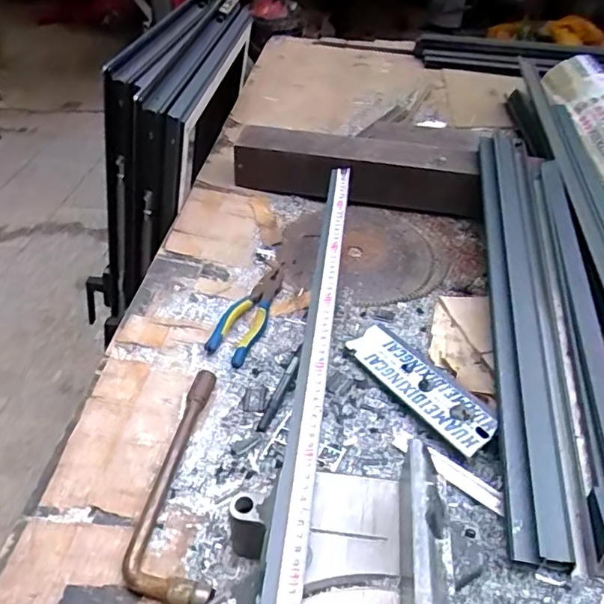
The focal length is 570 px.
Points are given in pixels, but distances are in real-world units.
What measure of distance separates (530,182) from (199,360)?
59.9cm

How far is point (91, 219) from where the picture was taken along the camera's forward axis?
2093mm

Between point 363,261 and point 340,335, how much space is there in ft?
0.534

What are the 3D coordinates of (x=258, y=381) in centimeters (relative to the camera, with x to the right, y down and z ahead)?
(-5.2, 9.5, 67.4)

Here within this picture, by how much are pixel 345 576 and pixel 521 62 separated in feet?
4.309

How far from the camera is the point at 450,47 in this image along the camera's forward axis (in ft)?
4.451

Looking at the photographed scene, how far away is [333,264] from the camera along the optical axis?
26.61 inches

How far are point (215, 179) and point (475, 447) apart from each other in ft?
2.066

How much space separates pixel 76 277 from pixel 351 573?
5.217 feet

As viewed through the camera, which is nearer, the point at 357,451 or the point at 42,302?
the point at 357,451

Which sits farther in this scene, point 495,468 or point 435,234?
point 435,234

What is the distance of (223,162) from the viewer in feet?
3.456

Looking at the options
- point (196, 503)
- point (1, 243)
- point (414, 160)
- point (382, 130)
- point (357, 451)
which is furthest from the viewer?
point (1, 243)

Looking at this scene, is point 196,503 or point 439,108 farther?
point 439,108

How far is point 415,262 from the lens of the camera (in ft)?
2.817

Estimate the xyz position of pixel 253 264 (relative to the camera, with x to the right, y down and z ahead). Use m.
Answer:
(-0.072, -0.057, 0.849)

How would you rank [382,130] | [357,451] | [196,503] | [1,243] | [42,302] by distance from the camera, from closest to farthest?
1. [196,503]
2. [357,451]
3. [382,130]
4. [42,302]
5. [1,243]

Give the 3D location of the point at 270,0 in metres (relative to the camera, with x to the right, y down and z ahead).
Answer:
(-0.137, -1.333, 2.503)

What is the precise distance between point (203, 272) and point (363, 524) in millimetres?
469

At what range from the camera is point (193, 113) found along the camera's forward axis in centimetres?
84.3

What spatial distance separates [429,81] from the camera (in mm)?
1316

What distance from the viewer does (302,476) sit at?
458mm

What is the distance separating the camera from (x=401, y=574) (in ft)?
1.419
